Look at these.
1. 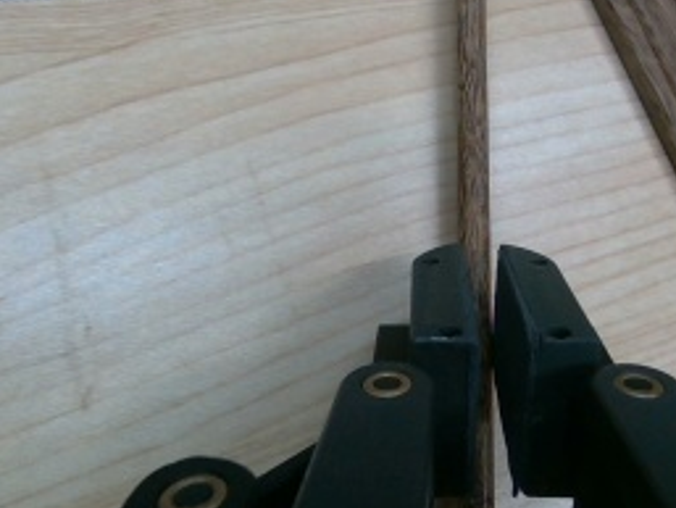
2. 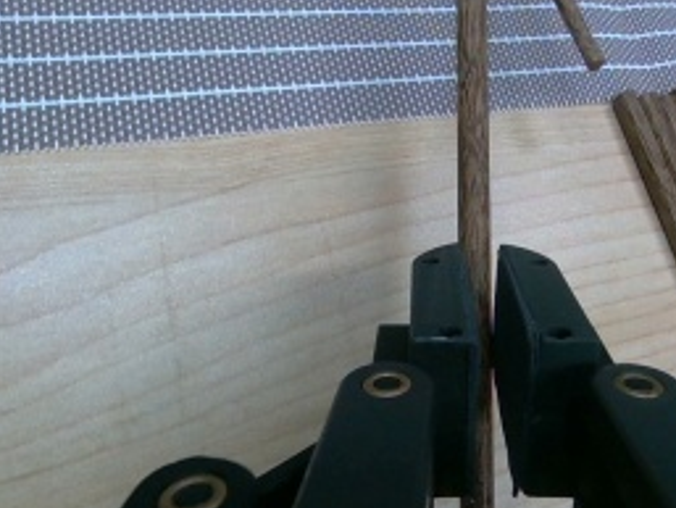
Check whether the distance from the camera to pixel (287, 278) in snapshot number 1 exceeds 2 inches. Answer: Yes.
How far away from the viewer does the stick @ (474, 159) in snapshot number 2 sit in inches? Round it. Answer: 4 inches.
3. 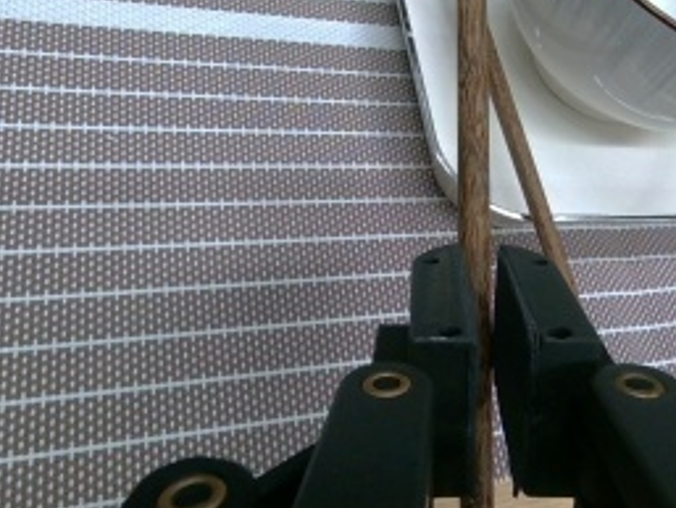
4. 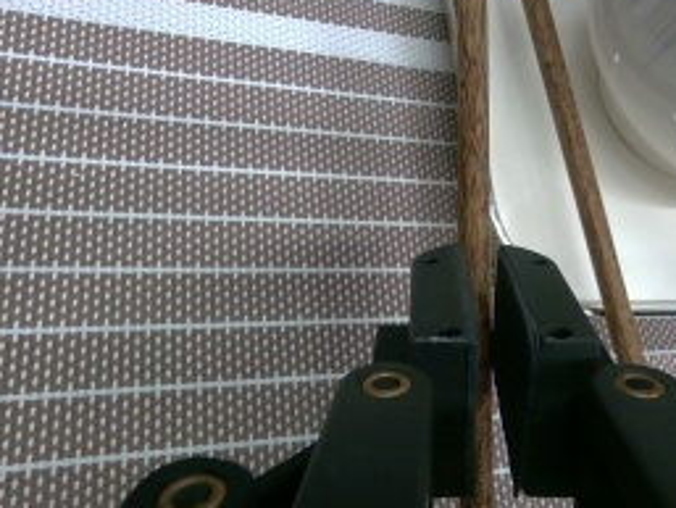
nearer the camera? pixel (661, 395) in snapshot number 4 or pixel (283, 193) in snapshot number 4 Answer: Pixel (661, 395) in snapshot number 4, I think.
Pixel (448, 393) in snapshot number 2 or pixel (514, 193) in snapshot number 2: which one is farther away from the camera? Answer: The more distant is pixel (514, 193) in snapshot number 2.
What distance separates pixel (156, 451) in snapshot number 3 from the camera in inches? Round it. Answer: It's 6 inches away.
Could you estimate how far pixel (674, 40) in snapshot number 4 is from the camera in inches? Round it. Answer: Its depth is about 5 inches.
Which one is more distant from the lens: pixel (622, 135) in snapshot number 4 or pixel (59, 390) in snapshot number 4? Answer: I'd go with pixel (622, 135) in snapshot number 4.
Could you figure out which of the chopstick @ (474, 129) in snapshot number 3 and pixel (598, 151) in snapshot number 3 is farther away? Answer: The farther one is pixel (598, 151) in snapshot number 3.
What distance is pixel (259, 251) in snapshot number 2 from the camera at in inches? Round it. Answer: Estimated at 5 inches.
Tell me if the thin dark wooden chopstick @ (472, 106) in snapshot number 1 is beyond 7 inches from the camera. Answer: No.
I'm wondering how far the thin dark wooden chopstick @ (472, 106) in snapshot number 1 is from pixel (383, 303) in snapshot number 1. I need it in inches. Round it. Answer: I get 2 inches.
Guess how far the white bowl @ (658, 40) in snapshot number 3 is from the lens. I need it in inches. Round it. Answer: 6 inches.
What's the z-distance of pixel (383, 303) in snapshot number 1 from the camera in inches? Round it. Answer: Roughly 4 inches.
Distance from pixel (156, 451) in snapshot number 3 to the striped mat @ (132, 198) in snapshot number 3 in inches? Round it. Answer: ~3 inches
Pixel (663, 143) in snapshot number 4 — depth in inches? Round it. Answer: Roughly 6 inches from the viewpoint.
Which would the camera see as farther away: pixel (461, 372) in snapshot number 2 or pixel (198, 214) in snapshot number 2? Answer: Pixel (198, 214) in snapshot number 2 is deeper.
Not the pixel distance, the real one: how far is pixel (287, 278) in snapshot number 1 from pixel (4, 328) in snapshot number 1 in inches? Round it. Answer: ~2 inches
